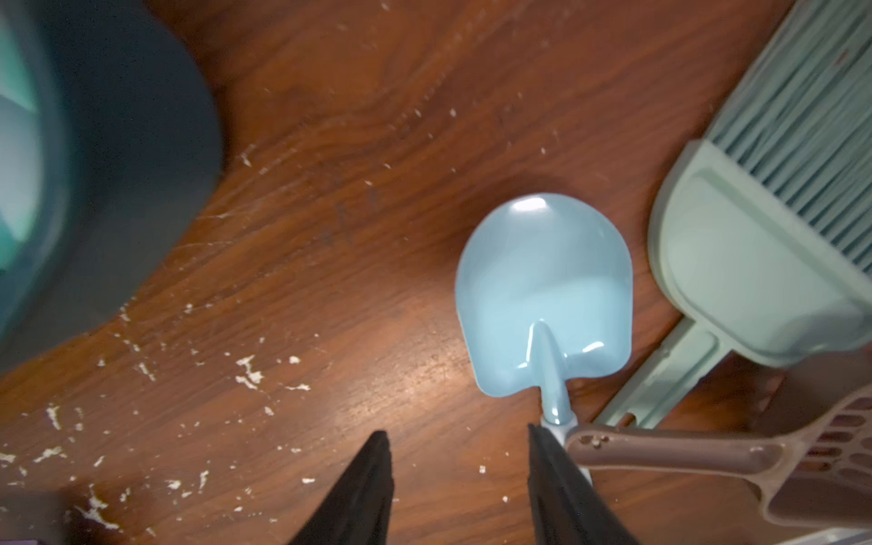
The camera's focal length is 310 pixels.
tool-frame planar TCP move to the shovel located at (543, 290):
right: 47 millimeters, up: 17 millimeters
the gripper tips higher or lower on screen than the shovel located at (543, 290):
lower
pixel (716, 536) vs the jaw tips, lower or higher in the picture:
lower
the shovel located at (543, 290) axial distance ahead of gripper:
63 millimeters
